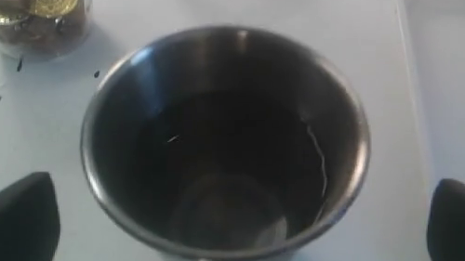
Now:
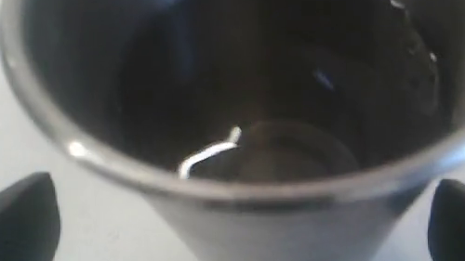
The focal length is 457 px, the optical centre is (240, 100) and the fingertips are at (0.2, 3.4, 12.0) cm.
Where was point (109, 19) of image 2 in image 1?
[125, 126]
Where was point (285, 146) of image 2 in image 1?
[232, 191]
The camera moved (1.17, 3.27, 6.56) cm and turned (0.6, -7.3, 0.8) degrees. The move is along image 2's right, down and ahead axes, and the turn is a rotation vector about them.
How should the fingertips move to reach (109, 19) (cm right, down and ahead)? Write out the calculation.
Match in image 1: (125, 126)
Lens distortion: small
Without the rotation = (125, 126) rotated by (-0.6, 7.3, -0.8) degrees = (186, 131)
Shift in y = 131 - 19 = 112 px
Pixels from centre = 131 - 100 = 31 px
Depth = (focal length × move down - pixels from centre × move ahead) / shift = (457 × 3.27 - 31 × 6.56) / 112 = (1494.39 - 203.36) / 112 = 1291.03 / 112 = 11.5 cm
Right of the camera = (x - centre x) × depth / focal length = (109 - 240) × 11.5 / 457 = -3.3 cm
Down from the camera = (y - centre y) × depth / focal length = (19 - 100) × 11.5 / 457 = -2.0 cm
From the fingertips = (right, down, depth) - fingertips = (-3.3, -2.0, 11.5) - (0.2, 3.4, 12.0) = (-3.5, -5.4, -0.5) cm
Is that point where the fingertips would close? no
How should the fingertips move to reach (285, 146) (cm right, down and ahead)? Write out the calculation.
Match in image 1: (232, 191)
Lens distortion: small
Without the rotation = (232, 191) rotated by (-0.6, 7.3, -0.8) degrees = (292, 196)
Shift in y = 196 - 146 = 50 px
Pixels from centre = 196 - 100 = 96 px
Depth = (focal length × move down - pixels from centre × move ahead) / shift = (457 × 3.27 - 96 × 6.56) / 50 = (1494.39 - 629.76) / 50 = 864.63 / 50 = 17.3 cm
Right of the camera = (x - centre x) × depth / focal length = (285 - 240) × 17.3 / 457 = 1.7 cm
Down from the camera = (y - centre y) × depth / focal length = (146 - 100) × 17.3 / 457 = 1.7 cm
From the fingertips = (right, down, depth) - fingertips = (1.7, 1.7, 17.3) - (0.2, 3.4, 12.0) = (1.5, -1.7, 5.3) cm
Is that point where the fingertips would close? no
